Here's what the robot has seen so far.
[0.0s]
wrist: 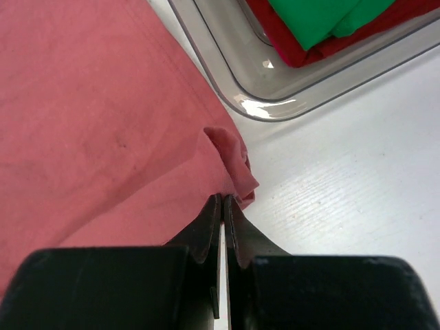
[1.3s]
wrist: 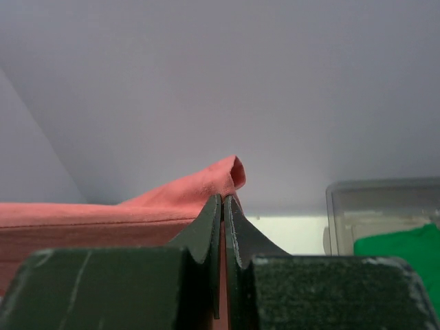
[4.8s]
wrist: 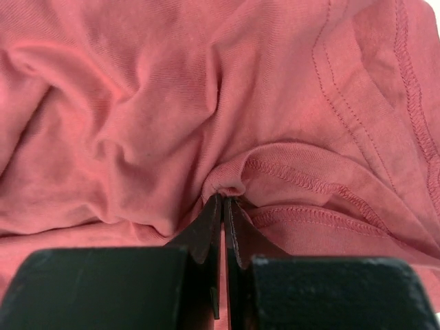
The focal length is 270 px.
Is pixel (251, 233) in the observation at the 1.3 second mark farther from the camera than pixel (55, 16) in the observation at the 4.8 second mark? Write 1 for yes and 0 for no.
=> 0
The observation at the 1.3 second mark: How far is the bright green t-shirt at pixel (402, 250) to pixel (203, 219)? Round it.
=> ~0.61 metres
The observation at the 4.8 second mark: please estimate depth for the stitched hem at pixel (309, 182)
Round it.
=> ~0.15 metres
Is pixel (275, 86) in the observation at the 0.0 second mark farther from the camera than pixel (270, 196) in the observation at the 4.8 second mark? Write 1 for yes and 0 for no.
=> 1
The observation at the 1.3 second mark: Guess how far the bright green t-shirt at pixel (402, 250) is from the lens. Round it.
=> ~0.56 metres
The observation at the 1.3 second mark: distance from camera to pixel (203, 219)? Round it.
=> ~0.11 metres
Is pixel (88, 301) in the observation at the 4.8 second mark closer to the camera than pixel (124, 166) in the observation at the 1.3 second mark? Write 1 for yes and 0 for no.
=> 1
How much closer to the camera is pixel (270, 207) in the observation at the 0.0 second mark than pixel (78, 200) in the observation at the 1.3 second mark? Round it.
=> 0.77 metres
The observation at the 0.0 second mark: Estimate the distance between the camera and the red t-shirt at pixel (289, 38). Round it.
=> ~0.21 metres
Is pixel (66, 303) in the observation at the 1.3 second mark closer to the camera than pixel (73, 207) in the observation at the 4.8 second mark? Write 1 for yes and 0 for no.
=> 1
